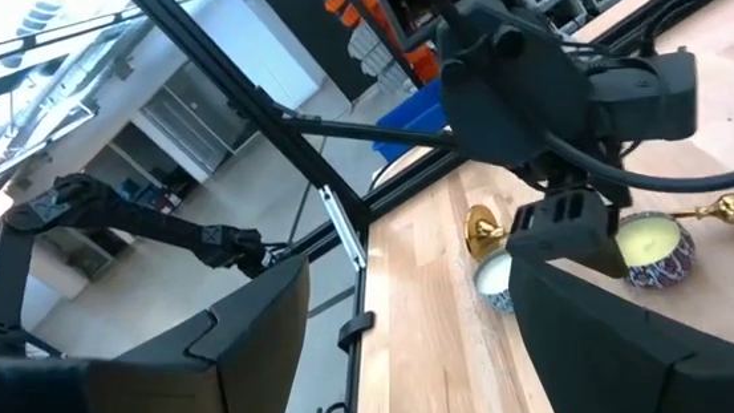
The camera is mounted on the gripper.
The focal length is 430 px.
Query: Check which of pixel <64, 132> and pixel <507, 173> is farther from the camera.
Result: That would be pixel <64, 132>.
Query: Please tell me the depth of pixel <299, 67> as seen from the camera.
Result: The depth is 505.3 centimetres.
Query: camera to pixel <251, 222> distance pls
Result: Estimated at 400.3 centimetres.
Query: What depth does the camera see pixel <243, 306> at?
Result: I'd say 7.5 centimetres.
